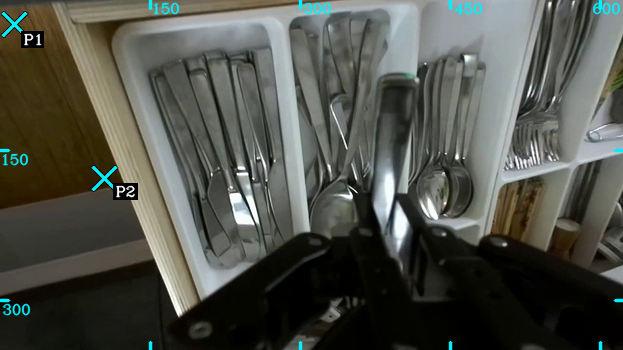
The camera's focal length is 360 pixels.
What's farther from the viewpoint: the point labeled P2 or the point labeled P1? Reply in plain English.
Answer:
The point labeled P2 is further.
